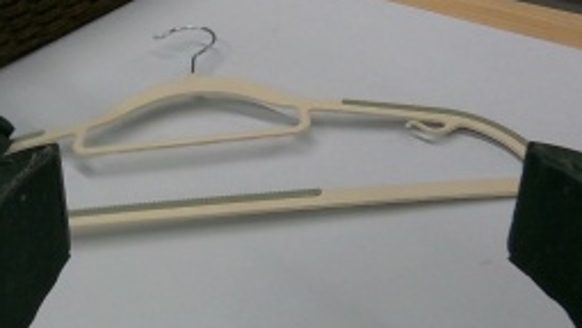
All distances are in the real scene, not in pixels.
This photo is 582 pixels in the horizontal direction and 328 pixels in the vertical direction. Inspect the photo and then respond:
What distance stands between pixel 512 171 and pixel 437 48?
0.135 metres

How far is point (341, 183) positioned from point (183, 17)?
257 millimetres

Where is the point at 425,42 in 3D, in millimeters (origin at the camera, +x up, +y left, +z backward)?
(98, -107, -403)

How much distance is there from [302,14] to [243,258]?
10.49 inches

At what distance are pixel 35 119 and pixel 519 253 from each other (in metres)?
0.350

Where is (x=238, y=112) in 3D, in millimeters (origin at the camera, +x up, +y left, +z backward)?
(37, 38, -349)

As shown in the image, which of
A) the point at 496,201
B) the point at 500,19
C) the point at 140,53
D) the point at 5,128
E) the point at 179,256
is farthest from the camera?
the point at 500,19

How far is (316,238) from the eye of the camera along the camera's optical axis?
270 mm

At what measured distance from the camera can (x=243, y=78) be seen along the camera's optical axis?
378mm

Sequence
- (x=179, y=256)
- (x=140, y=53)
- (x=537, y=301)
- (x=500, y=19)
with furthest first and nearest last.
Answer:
1. (x=500, y=19)
2. (x=140, y=53)
3. (x=179, y=256)
4. (x=537, y=301)

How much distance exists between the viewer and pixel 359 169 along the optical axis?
0.998ft

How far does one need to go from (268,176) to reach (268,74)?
0.363 feet

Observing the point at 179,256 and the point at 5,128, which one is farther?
the point at 5,128

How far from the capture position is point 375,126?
332 millimetres

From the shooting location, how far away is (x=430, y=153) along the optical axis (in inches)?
12.31

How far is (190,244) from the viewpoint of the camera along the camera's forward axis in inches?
10.57

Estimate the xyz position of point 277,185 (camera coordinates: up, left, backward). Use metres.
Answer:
(-0.013, 0.009, -0.297)

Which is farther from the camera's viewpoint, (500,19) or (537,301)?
(500,19)

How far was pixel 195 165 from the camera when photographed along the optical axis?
31.2 cm

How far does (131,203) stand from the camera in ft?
0.953

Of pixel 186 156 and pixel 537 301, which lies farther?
pixel 186 156

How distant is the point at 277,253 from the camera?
26.3cm

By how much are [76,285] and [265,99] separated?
17.4cm
